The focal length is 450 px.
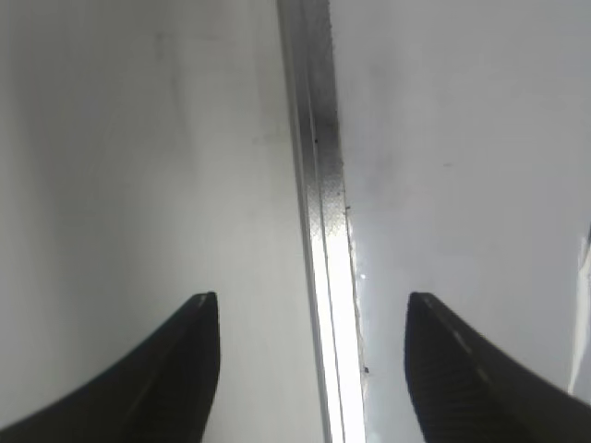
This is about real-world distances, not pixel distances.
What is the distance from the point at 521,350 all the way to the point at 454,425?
14.5 centimetres

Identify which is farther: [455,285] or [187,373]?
[455,285]

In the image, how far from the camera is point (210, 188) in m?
0.192

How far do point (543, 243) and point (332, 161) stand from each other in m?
0.101

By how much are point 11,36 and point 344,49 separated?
12.9cm

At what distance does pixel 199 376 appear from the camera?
0.339ft

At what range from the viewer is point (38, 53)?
178mm

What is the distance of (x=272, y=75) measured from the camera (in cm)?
18.6

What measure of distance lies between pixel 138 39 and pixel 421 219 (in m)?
0.137

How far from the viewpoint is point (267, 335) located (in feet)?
0.678

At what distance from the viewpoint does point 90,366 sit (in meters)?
0.203

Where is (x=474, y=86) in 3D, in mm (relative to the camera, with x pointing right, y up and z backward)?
(73, 49, -187)

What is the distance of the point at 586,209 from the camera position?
20.0cm

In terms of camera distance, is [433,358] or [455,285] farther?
[455,285]

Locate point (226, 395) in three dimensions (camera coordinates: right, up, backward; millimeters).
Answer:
(-32, -87, -211)

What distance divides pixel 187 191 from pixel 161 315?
2.23 inches

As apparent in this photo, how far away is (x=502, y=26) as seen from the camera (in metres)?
0.184

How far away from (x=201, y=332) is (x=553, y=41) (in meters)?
0.178

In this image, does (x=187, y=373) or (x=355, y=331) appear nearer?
(x=187, y=373)

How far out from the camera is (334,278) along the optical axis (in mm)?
198

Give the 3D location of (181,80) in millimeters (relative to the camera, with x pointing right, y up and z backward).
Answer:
(-46, 51, -183)
